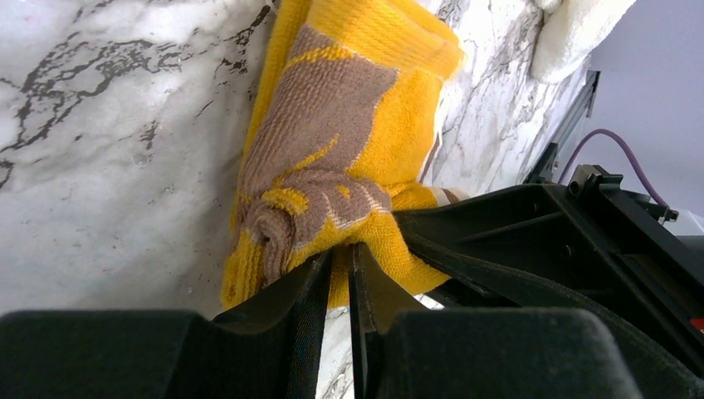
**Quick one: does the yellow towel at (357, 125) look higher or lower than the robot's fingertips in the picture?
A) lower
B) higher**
B)

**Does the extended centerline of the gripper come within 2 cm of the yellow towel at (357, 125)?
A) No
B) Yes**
A)

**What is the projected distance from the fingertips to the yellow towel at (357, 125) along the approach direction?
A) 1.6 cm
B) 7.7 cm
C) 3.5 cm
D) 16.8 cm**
C)

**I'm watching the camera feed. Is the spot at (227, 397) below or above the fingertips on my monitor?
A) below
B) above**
A)

